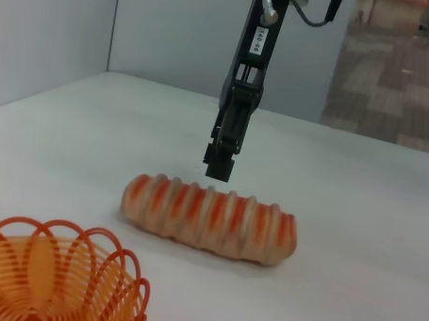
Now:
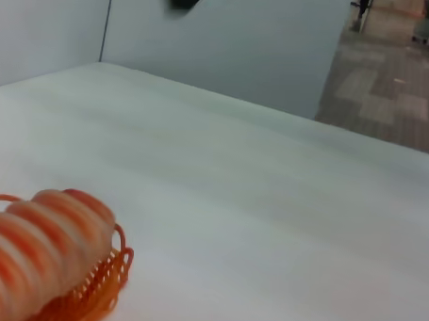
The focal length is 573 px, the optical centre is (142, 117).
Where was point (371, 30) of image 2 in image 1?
[378, 20]
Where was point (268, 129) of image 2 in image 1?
[274, 135]
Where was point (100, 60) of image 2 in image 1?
[107, 70]
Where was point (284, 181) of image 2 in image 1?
[291, 189]
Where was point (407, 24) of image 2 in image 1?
[414, 13]
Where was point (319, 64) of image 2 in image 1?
[323, 67]
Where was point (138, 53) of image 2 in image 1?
[144, 61]
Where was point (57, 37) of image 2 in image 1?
[65, 50]
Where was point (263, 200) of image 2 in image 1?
hidden
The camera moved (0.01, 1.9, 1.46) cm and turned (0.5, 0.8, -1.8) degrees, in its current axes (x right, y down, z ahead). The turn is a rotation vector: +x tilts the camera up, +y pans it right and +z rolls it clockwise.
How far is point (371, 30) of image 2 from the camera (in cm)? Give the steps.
Match in image 1: (378, 20)
Lens distortion: small
Corrected for the turn = (378, 20) rotated by (-0.5, -0.8, 1.8) degrees = (371, 33)
Parallax in y = 33 − 30 = 3 px, too small to triangulate
Depth by eye ≈ 433.3 cm
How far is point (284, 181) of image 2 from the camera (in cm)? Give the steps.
Match in image 1: (291, 189)
Lens distortion: small
Corrected for the turn = (291, 189) rotated by (-0.5, -0.8, 1.8) degrees = (280, 198)
Parallax in y = 198 − 181 = 17 px
Pixels from centre = 198 − 117 = 81 px
Depth = (focal length × move down − pixels from centre × move ahead) ÷ parallax = (573 × 1.9 − 81 × 1.46) ÷ 17 = (1088.7 − 118.26) ÷ 17 = 970.44 ÷ 17 = 57.1 cm
